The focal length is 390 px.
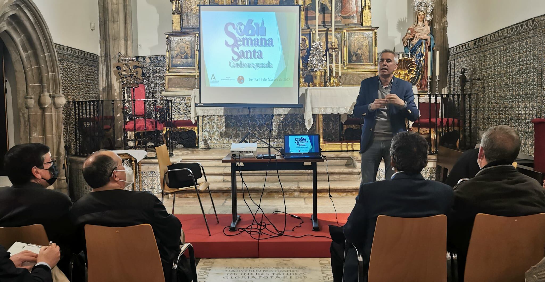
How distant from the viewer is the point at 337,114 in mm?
7020

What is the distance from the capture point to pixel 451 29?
696 centimetres

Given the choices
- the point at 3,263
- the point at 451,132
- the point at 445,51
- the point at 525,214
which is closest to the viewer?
the point at 3,263

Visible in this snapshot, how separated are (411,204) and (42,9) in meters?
6.01

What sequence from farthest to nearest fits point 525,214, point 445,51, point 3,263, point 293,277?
point 445,51 → point 293,277 → point 525,214 → point 3,263

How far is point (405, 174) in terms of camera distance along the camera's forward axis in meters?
1.83

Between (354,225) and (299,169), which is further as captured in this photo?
(299,169)

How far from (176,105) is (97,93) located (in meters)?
1.50

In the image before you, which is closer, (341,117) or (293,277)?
(293,277)

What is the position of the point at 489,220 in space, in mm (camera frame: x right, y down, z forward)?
(953, 351, 1709)

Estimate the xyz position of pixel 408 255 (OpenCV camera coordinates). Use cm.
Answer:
(61, 52, 176)

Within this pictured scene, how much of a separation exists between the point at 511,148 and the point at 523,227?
0.37 metres

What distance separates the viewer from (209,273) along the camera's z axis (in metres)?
3.05

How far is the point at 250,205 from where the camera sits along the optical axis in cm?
482

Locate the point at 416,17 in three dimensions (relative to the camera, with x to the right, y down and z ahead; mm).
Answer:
(2648, -2264, 7156)

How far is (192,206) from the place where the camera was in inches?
193

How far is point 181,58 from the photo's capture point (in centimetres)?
769

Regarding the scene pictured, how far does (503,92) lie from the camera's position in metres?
5.20

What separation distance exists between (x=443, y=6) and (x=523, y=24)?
2692 millimetres

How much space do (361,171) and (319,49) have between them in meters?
3.88

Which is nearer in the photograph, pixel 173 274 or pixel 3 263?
pixel 3 263

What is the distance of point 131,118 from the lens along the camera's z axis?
747 cm

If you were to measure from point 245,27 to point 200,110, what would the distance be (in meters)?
1.95
